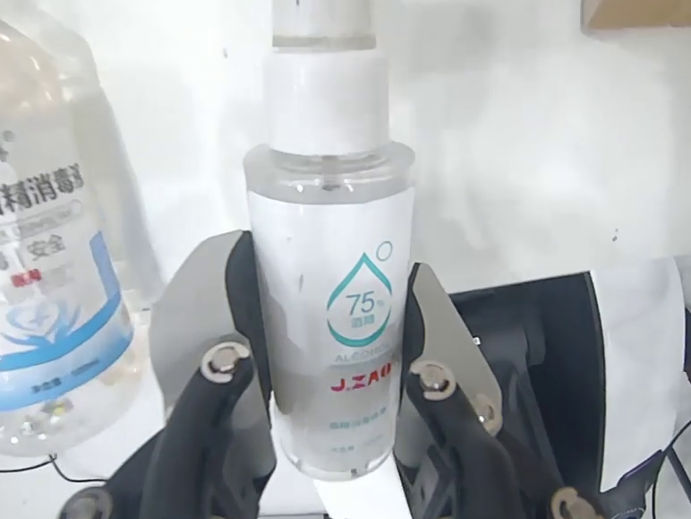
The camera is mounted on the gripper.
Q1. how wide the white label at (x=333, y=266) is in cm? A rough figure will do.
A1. 4 centimeters

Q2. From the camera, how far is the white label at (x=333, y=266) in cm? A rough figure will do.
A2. 10 centimeters

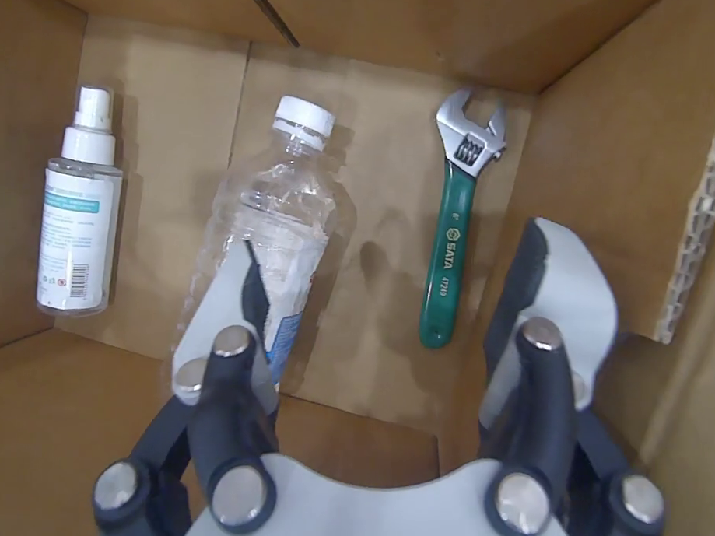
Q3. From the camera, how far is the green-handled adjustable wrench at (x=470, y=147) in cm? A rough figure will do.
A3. 21 centimeters

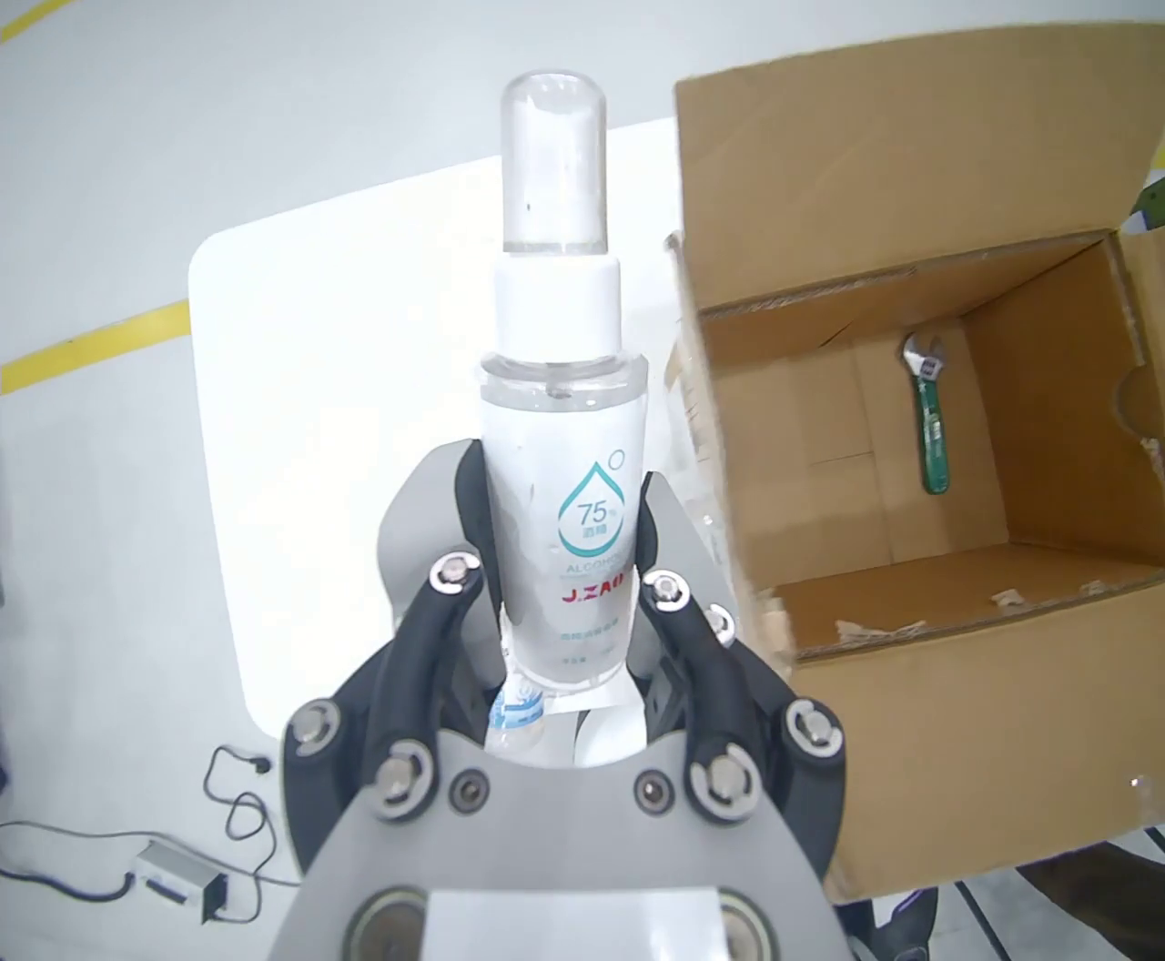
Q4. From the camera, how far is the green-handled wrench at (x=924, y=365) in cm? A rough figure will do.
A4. 37 centimeters

